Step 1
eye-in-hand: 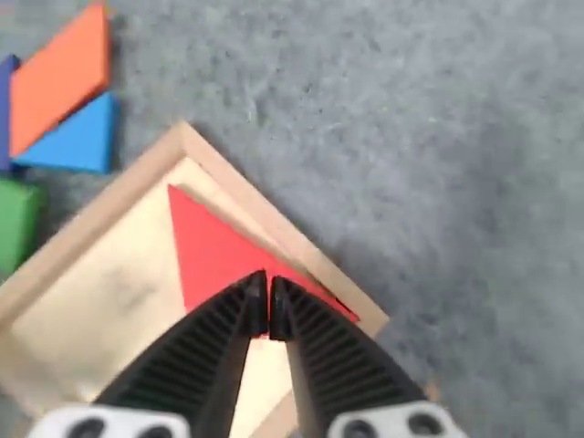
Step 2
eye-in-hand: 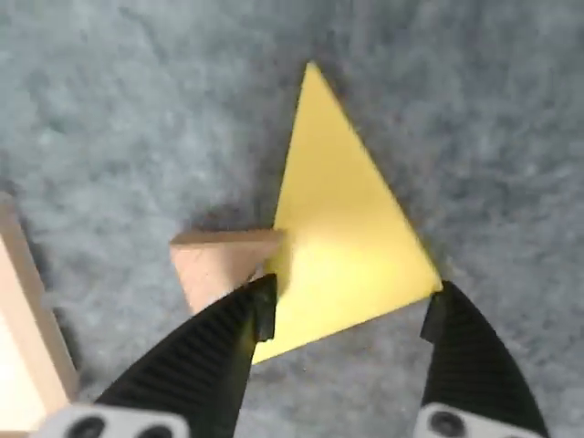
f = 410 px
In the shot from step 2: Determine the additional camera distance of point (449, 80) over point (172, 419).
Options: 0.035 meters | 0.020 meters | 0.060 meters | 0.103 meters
0.020 meters
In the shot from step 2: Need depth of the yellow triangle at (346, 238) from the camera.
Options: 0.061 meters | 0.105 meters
0.105 meters
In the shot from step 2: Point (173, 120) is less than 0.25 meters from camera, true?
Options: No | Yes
Yes
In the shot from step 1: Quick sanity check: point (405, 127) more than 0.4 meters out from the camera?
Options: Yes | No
No
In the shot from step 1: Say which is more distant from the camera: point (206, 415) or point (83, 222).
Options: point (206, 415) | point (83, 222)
point (83, 222)
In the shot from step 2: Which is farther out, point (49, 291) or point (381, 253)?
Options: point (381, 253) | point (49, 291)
point (49, 291)
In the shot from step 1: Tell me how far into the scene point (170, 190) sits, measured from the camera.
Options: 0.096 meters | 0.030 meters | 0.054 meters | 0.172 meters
0.172 meters
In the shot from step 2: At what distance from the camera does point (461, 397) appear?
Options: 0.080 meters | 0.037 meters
0.080 meters
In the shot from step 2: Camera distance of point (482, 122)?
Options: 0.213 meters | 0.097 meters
0.097 meters
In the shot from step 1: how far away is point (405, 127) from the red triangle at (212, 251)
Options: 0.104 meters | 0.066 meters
0.104 meters
